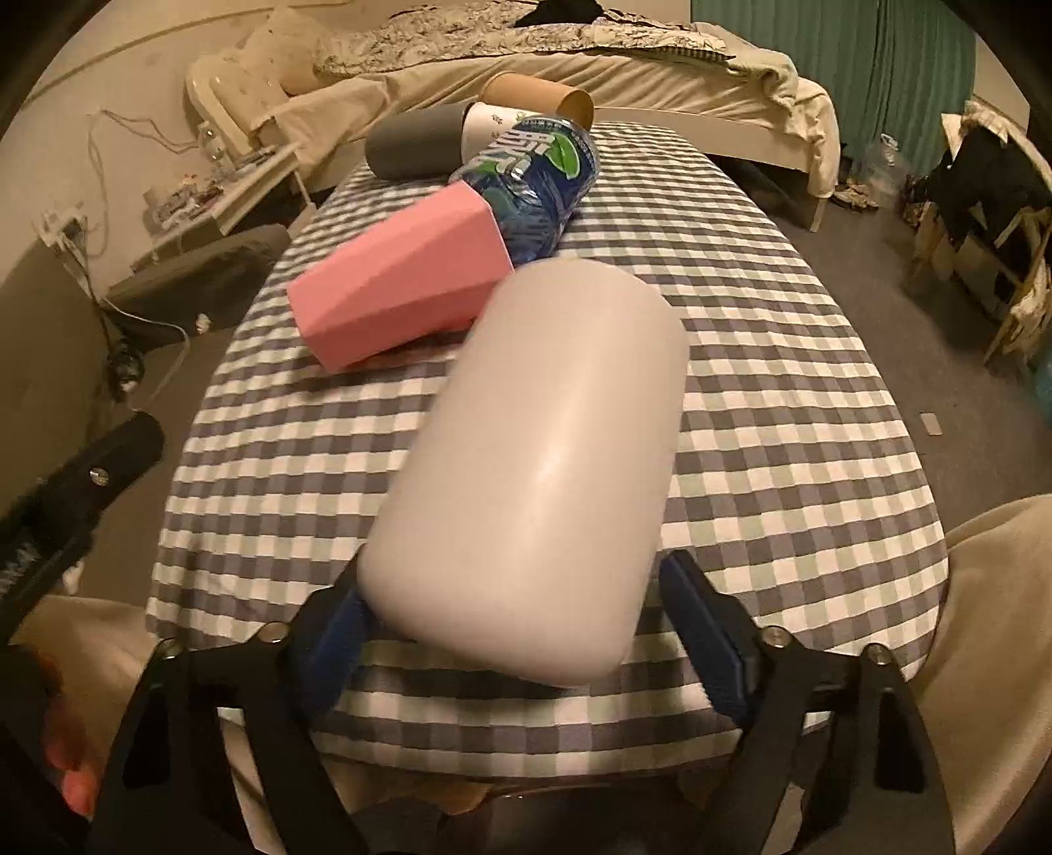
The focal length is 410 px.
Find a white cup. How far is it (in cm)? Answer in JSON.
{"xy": [536, 474], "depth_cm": 7.8}
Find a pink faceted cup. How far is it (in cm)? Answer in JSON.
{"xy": [402, 283], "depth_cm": 15.2}
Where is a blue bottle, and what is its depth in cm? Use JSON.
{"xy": [533, 178], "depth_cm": 16.5}
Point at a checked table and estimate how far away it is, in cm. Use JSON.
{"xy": [776, 421], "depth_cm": 14.9}
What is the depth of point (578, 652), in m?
0.070
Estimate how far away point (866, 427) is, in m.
0.141
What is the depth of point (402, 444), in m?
0.160
